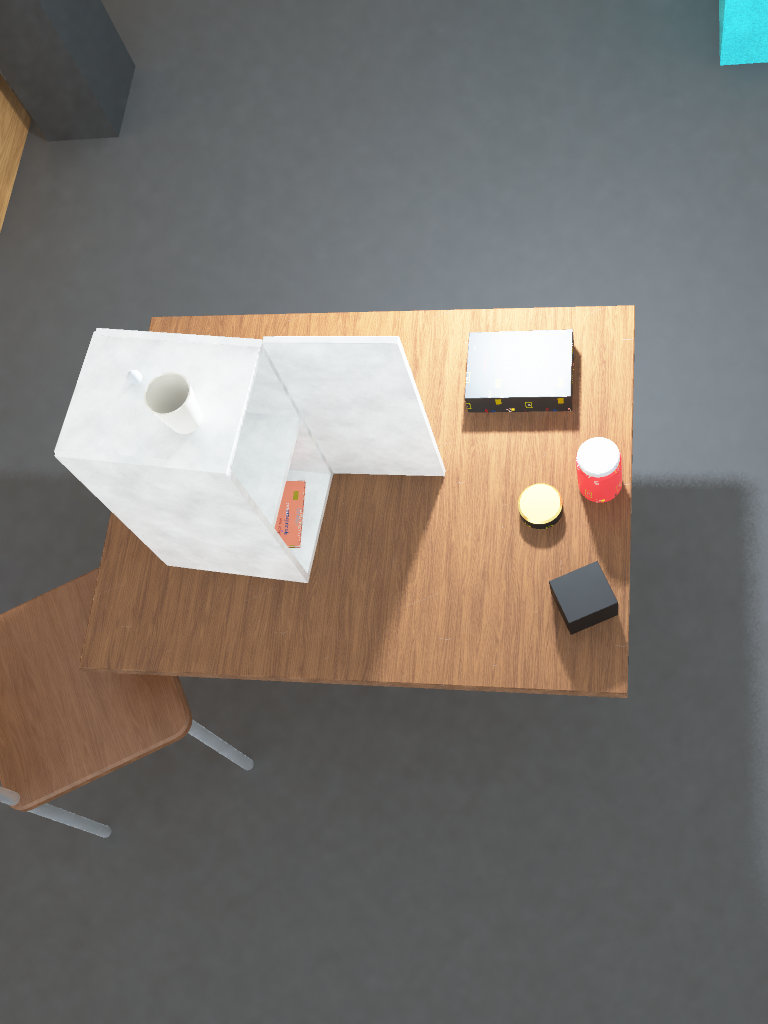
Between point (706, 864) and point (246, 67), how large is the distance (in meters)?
2.743

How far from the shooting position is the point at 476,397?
2296mm

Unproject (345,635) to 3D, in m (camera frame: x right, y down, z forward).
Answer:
(-0.074, 0.237, 2.216)

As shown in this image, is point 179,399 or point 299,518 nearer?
point 179,399

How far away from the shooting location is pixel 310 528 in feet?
7.563

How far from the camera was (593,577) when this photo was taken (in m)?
2.090

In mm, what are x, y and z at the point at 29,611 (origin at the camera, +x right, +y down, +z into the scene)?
(-779, 219, 2542)

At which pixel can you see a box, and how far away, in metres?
(584,597), 2.078 metres

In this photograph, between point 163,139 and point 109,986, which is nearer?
point 109,986

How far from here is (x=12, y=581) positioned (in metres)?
3.117

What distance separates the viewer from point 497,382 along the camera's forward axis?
2.300 metres

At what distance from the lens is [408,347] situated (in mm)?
2446

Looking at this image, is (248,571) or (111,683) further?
(111,683)

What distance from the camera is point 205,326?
8.439 feet

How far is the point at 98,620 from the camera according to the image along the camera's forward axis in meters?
2.333

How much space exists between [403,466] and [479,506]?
0.556 feet

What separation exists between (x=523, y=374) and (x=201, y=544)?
2.344 feet

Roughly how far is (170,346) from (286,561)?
47.2cm
